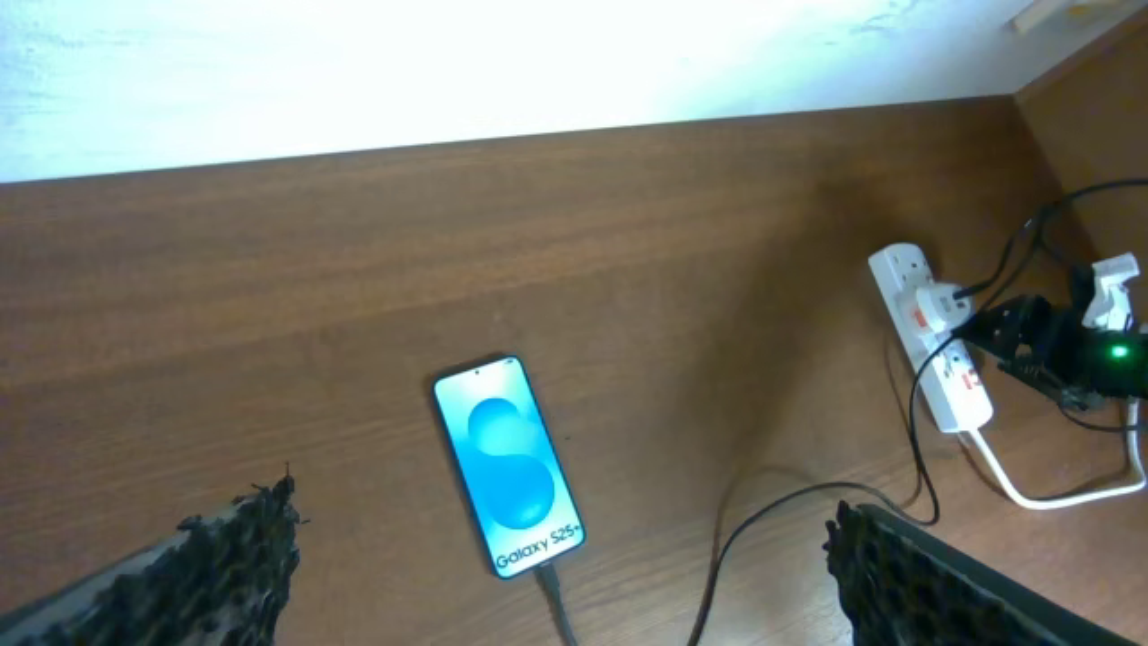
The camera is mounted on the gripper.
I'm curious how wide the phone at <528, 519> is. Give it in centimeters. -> 7.2 cm
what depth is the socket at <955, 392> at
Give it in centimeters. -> Approximately 60.0 cm.
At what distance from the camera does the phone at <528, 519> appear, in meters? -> About 0.442 m from the camera.
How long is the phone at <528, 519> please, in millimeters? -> Somewhere around 157 mm.
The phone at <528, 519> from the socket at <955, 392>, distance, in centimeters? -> I get 46.4 cm.
